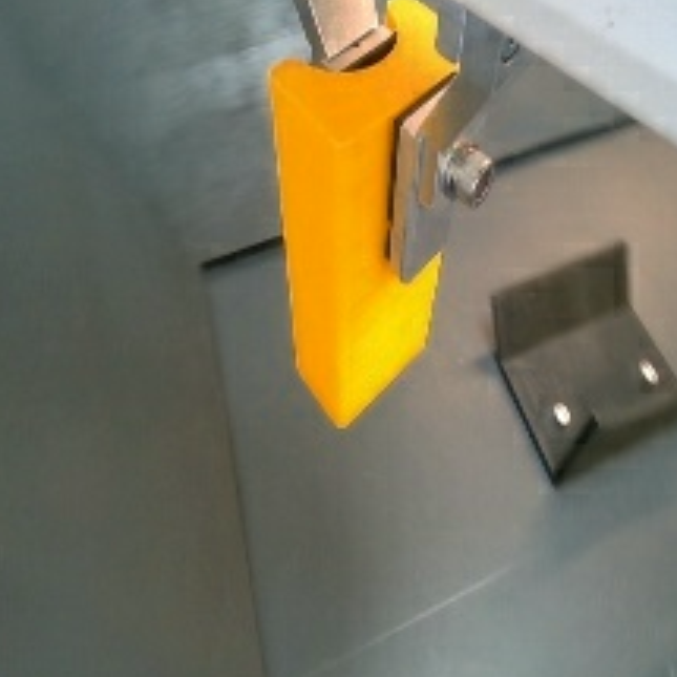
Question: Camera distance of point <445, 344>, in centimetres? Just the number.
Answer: 38.6

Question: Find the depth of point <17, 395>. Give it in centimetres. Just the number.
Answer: 25.2

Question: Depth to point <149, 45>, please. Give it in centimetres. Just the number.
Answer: 38.6

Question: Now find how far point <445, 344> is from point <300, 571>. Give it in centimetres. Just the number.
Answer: 16.7

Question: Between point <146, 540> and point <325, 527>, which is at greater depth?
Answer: point <325, 527>

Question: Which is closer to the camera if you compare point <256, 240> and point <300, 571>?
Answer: point <300, 571>

